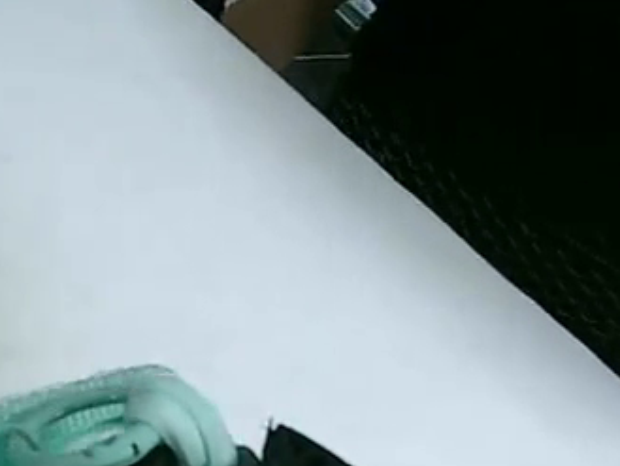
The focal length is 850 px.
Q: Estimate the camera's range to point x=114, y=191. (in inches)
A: It's about 16.7 in away.
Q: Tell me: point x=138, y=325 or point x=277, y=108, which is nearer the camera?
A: That's point x=138, y=325.
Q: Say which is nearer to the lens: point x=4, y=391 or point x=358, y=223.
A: point x=4, y=391
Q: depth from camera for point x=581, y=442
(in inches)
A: It's 17.7 in away.
